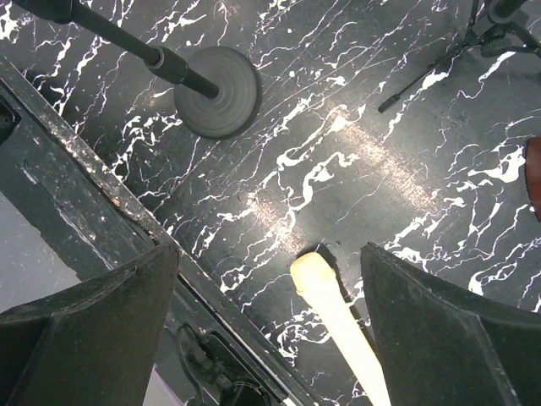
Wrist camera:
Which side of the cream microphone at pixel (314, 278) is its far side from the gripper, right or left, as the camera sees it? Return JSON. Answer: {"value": "right"}
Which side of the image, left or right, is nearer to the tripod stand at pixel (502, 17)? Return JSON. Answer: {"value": "right"}
